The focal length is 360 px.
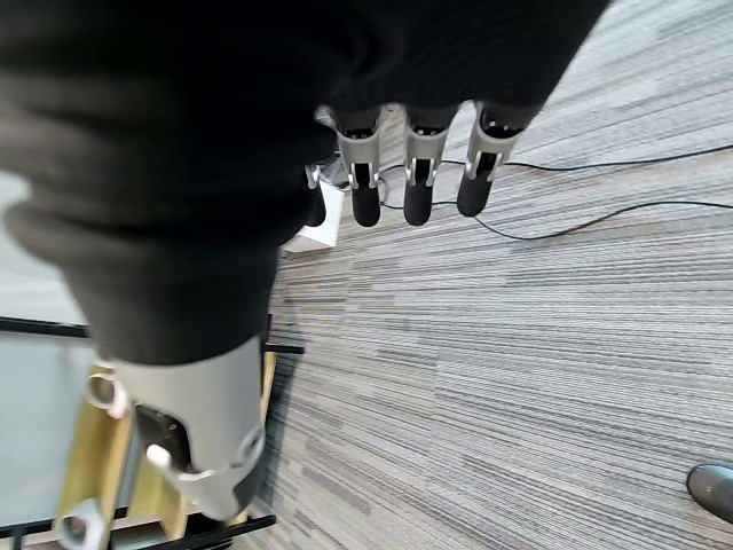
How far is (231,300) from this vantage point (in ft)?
0.202

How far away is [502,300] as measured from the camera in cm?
68.4

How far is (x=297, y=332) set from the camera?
45.10 inches

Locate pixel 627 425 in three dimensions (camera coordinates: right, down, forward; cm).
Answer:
(39.3, 19.1, 51.2)

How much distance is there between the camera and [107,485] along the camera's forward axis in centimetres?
83.0

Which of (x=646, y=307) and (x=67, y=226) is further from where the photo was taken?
(x=646, y=307)

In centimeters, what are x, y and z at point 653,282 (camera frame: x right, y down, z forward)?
(44.1, -1.2, 52.6)

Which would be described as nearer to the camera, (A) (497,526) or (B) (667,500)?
(B) (667,500)

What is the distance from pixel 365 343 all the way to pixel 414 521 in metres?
0.392

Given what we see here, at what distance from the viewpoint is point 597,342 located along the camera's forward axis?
0.561 m

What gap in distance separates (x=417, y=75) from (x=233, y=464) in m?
0.088

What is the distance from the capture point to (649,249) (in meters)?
0.537

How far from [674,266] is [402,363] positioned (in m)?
0.501

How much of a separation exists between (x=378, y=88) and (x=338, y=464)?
0.953 metres

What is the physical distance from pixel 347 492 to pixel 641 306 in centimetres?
70.6

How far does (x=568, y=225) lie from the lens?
0.628 metres

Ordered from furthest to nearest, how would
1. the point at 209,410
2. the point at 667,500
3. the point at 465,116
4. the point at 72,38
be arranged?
1. the point at 465,116
2. the point at 667,500
3. the point at 209,410
4. the point at 72,38

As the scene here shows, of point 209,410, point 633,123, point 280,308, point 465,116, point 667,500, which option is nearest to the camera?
point 209,410

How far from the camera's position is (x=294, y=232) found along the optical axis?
7.3 centimetres

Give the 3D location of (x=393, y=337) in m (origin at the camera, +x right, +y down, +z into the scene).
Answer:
(0.103, 0.110, 0.856)

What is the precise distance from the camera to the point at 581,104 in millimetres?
658

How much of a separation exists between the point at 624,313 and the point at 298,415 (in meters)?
0.825

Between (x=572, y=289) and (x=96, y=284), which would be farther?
(x=572, y=289)
